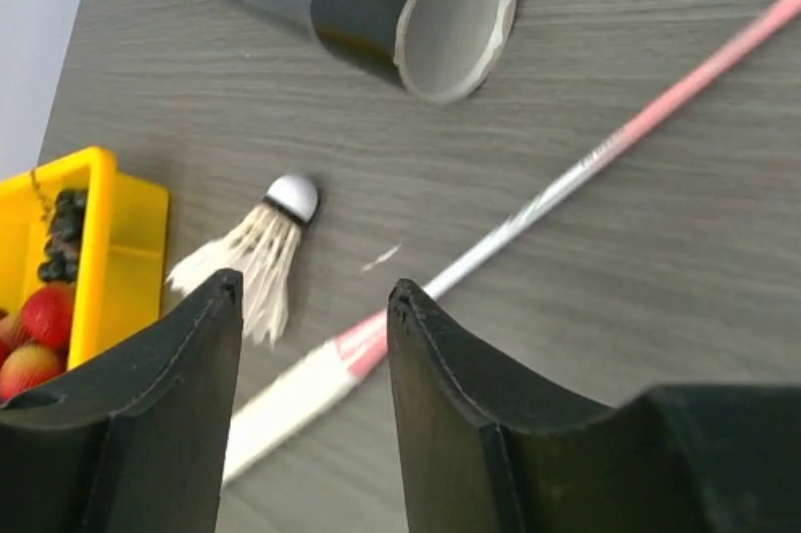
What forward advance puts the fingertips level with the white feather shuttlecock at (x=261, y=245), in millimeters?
108 mm.

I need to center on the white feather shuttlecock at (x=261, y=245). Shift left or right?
Left.

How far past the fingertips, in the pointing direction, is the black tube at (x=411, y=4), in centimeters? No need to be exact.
13 cm.

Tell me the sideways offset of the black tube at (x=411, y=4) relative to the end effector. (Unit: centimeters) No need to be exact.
Right 4 cm.

